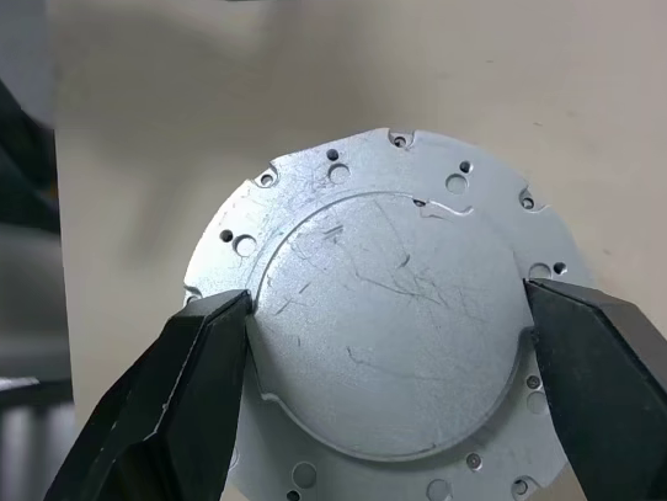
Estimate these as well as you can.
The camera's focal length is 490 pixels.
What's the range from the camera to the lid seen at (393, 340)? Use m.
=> approximately 0.095 m
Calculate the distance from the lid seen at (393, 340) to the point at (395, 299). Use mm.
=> approximately 8 mm
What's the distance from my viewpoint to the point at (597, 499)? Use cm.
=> approximately 7.4 cm
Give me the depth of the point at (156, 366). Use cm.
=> approximately 6.9 cm
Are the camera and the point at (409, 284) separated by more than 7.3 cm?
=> yes
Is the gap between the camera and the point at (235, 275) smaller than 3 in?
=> no
